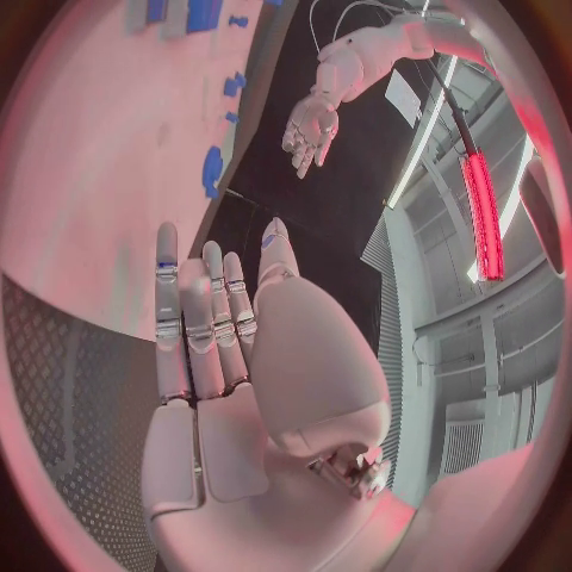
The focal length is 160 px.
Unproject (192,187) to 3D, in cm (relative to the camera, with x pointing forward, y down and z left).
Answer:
(20.0, -11.5, 13.0)

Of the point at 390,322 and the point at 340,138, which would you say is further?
the point at 390,322

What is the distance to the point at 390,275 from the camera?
1649 millimetres

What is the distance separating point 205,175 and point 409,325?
2.243 m

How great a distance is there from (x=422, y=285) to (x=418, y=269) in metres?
0.200

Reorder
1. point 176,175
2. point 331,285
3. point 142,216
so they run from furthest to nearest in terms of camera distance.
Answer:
point 331,285 → point 176,175 → point 142,216

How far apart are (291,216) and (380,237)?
1354mm

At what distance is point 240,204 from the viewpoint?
919 millimetres

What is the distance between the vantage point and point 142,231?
114mm

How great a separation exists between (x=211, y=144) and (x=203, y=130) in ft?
0.172

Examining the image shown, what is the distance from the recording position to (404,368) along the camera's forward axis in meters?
1.410

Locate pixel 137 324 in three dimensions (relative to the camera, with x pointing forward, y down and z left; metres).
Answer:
(0.137, 0.036, 0.161)

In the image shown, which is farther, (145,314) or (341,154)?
(341,154)

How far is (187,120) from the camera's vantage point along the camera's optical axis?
120 millimetres

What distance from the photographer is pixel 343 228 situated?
1.124 meters

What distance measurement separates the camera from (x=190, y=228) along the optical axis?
242mm

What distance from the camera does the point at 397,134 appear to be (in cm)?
70.9

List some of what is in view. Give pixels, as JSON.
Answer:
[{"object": "board", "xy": [107, 156]}]
